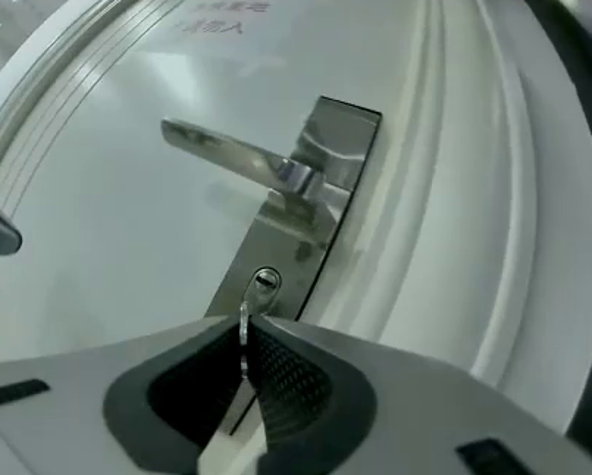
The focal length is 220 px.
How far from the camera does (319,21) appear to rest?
26.5 centimetres

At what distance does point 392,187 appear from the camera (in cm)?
18.2

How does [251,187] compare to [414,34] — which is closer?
[251,187]

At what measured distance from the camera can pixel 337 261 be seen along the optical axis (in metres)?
0.183

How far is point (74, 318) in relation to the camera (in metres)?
0.176

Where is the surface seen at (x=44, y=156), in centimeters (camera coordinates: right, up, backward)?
(-45.4, 13.9, -22.8)

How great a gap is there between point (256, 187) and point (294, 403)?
0.573 feet

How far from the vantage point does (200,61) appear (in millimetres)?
252

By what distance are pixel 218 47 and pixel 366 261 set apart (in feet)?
1.189

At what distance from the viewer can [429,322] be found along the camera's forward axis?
13.9cm

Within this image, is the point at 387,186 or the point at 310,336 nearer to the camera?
the point at 310,336

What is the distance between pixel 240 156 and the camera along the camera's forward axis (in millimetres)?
138

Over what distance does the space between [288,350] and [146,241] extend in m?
0.192

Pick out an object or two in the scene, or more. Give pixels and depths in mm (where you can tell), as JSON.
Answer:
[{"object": "thin metal key", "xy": [244, 327]}, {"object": "steel lock plate", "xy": [340, 136], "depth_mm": 210}, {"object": "keyhole", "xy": [265, 280], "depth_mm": 180}]

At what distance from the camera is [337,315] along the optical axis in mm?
170

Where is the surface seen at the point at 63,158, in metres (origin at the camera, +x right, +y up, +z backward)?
(-0.374, 0.123, -0.225)

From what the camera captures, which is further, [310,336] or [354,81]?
[354,81]

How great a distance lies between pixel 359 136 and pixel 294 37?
0.206 m
